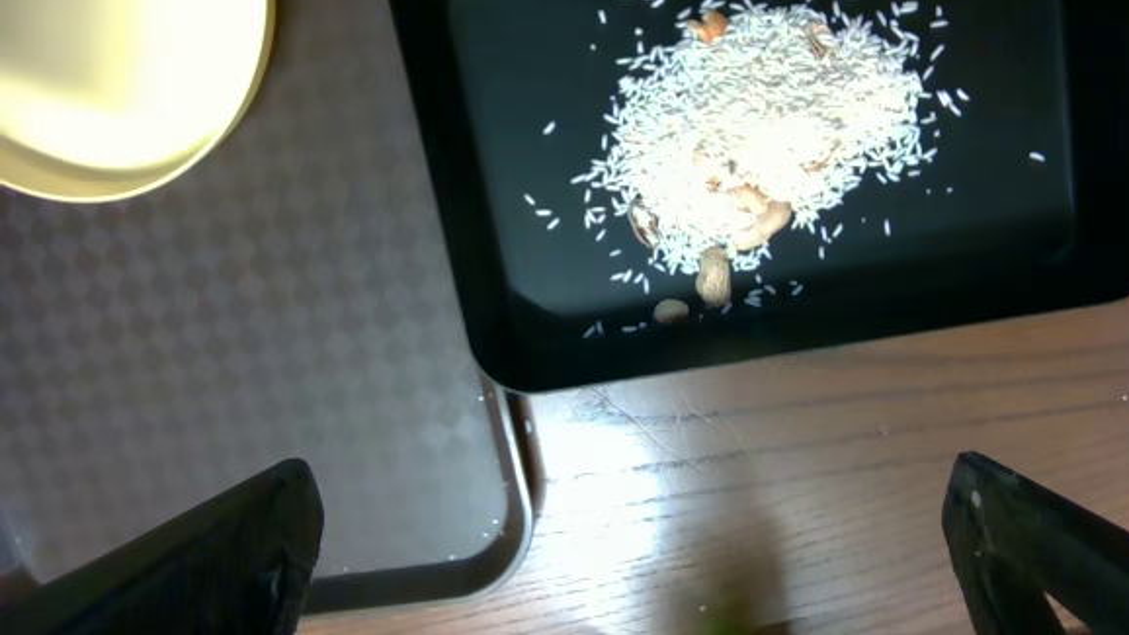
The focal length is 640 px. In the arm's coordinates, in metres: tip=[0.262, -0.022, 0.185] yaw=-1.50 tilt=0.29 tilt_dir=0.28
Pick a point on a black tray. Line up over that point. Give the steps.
Black tray: pixel (1026, 237)
Where the gripper would land: (647, 297)
Error right in the image ≈ 0.164 m
Error up in the image ≈ 0.031 m
Image right, in the arm's axes = (cos(yaw), sin(yaw)) = (cos(-1.50), sin(-1.50)) = (0.071, -0.997)
Image up, in the arm's axes = (-sin(yaw), cos(yaw)) = (0.997, 0.071)
Move = error right × image right + error up × image up = 0.164 × (0.071, -0.997) + 0.031 × (0.997, 0.071) = (0.043, -0.161) m
Target = tip + move = (0.262, -0.022) + (0.043, -0.161) = (0.305, -0.183) m
Distance to move = √(0.043² + (-0.161)²) = 0.167 m
Lined up before the move (within 0.02 m)? 0.167 ≥ 0.02, so no
